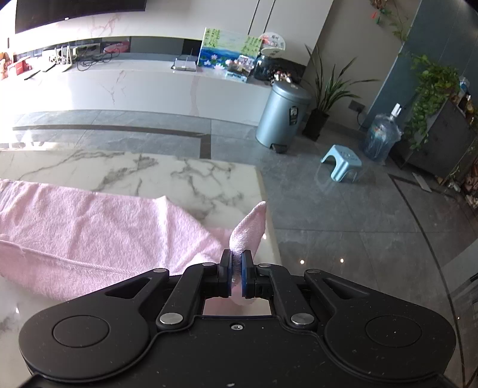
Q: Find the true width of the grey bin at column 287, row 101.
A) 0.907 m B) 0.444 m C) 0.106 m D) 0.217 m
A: D) 0.217 m
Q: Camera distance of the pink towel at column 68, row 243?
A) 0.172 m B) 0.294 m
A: B) 0.294 m
